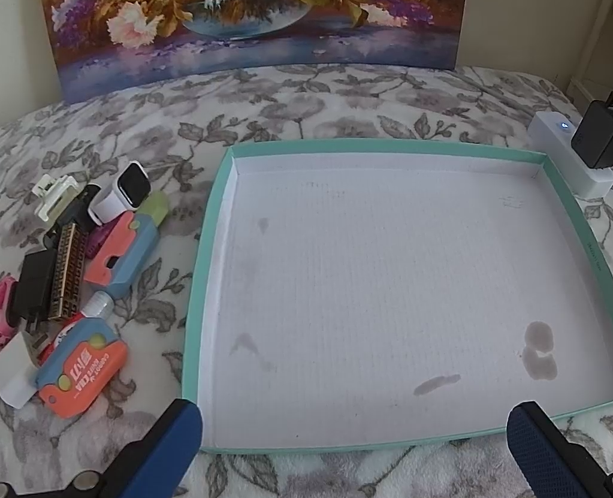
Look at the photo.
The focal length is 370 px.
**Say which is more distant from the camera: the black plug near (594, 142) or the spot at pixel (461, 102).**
the spot at pixel (461, 102)

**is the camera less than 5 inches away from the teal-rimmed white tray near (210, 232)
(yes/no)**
no

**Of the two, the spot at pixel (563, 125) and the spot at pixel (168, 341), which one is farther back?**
the spot at pixel (563, 125)

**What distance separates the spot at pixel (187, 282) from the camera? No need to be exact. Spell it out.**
ten inches

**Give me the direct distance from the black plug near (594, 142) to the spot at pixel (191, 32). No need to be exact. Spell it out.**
twenty inches

